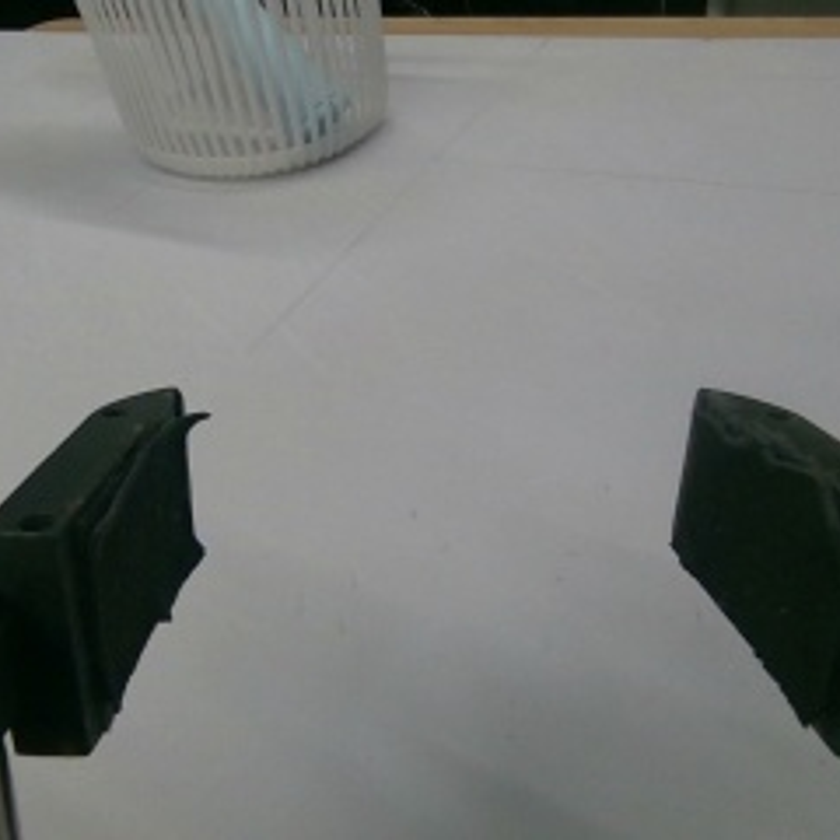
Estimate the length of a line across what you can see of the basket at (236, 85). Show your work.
Real size ≈ 11.7 cm
Edge pixels: (113, 91), (386, 91)
Apparent size = 386 - 113 = 273 px
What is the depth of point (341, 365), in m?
0.224
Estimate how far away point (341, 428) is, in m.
0.204
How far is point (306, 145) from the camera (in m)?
0.316
